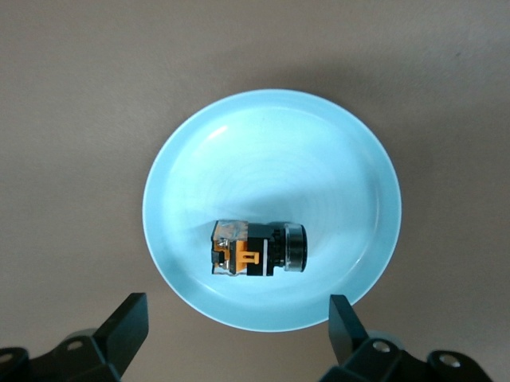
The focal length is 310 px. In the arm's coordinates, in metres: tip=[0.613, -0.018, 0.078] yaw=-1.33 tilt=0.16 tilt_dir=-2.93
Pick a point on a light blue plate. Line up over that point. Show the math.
Light blue plate: at (263, 155)
Spot straight below the gripper: (242, 269)
Gap right in the picture ≈ 0.016 m
Gap up in the picture ≈ 0.073 m
Picture right, in the arm's axes = (cos(yaw), sin(yaw)) = (cos(-1.33), sin(-1.33)) = (0.238, -0.971)
Picture up, in the arm's axes = (-sin(yaw), cos(yaw)) = (0.971, 0.238)
Move = gap right * picture right + gap up * picture up = 0.016 * (0.238, -0.971) + 0.073 * (0.971, 0.238) = (0.075, 0.002) m
Target = tip + move = (0.613, -0.018) + (0.075, 0.002) = (0.688, -0.016) m
Length of the move = sqrt(0.075^2 + 0.002^2) = 0.075 m
Lined up before moving (within 0.02 m)? 0.075 >= 0.02, so no
